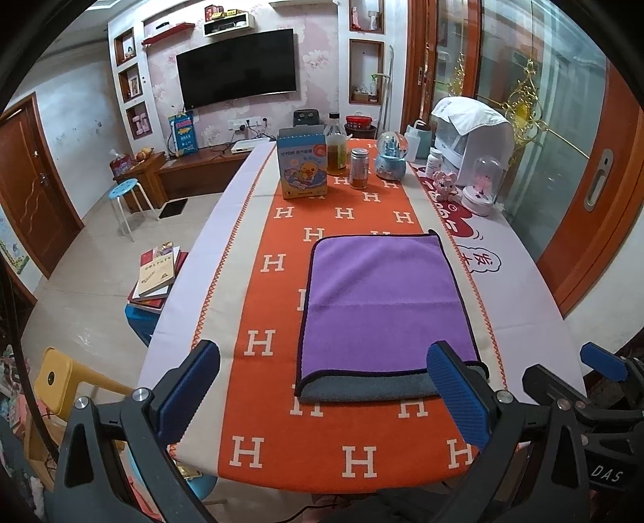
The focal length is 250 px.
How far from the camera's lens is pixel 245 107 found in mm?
1890

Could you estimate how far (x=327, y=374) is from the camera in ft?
1.049

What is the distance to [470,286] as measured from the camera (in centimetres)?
44.1

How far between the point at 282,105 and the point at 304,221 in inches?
77.39

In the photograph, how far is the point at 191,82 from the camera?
156.4 centimetres

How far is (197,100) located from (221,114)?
310mm

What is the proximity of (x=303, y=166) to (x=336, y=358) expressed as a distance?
18.32 inches

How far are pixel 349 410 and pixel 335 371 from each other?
0.201 ft

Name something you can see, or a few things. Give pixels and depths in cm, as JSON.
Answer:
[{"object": "covered appliance", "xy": [471, 128], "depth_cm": 53.3}, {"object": "orange H-patterned runner", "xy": [261, 341], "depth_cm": 38.0}, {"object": "snow globe", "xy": [391, 156], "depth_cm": 68.2}, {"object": "blue duck box", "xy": [301, 165], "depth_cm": 58.5}, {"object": "purple towel", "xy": [382, 301], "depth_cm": 42.1}, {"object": "tin", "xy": [359, 167], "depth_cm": 63.7}]

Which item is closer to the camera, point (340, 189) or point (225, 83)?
point (340, 189)

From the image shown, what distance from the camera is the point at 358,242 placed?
1.705ft

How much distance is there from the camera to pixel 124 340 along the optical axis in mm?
1152

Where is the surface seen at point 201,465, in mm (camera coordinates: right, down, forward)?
(-169, 273, 239)

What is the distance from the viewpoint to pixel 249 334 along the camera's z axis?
15.28 inches

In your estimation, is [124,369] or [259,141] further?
[259,141]

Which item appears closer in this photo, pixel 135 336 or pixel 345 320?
pixel 345 320

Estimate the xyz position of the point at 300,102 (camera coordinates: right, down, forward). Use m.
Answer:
(-0.188, -1.562, 1.883)

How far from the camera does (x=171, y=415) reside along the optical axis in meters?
0.063
